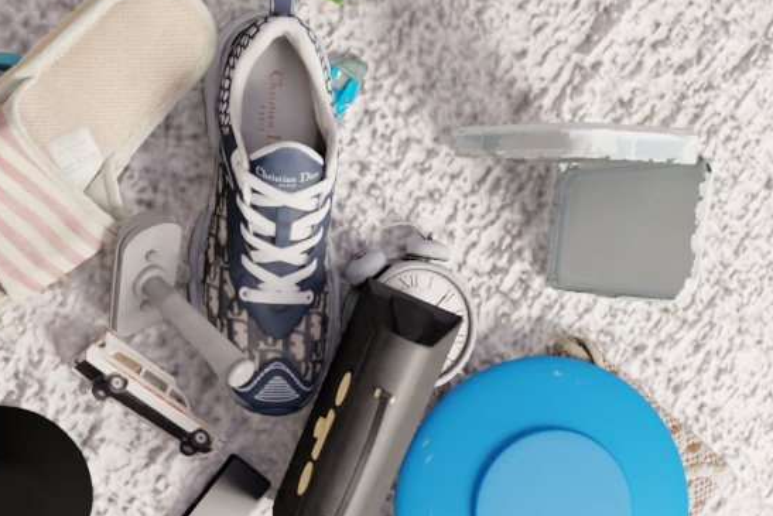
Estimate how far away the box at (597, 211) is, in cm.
85.2
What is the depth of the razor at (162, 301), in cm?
81.9
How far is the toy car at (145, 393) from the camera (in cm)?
87.3
